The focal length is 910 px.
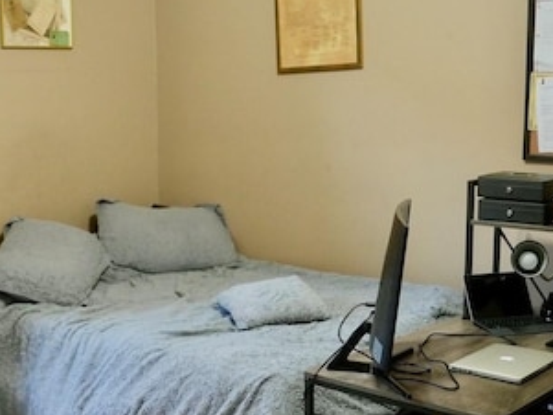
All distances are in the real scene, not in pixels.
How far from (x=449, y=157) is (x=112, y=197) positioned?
164 cm

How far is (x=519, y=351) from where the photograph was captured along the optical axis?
2.60m

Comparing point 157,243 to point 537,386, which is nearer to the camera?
point 537,386

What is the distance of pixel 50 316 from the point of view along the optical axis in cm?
324

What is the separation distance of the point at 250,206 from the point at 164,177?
56 cm

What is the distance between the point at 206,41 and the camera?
4248 mm

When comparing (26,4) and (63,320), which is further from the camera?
(26,4)

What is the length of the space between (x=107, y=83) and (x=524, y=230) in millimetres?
2084

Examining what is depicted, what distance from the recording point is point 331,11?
379 centimetres

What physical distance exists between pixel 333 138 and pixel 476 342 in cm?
138

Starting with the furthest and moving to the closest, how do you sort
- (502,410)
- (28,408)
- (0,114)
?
1. (0,114)
2. (28,408)
3. (502,410)

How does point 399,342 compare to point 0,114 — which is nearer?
point 399,342

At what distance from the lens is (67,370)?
305 centimetres

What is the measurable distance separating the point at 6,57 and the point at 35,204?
654 mm

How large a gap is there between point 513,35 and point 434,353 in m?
1.33

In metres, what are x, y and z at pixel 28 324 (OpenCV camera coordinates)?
(-0.91, 0.43, 3.24)

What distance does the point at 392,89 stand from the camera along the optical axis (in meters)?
3.66

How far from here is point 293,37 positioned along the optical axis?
3.93m

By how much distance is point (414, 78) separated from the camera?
11.8 feet

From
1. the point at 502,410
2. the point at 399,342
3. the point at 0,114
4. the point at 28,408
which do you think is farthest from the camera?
the point at 0,114

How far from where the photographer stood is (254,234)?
419cm

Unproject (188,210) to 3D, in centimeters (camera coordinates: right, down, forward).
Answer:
(-40, 1, 413)

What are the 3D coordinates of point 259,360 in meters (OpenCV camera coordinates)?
(-0.05, 0.46, 2.69)
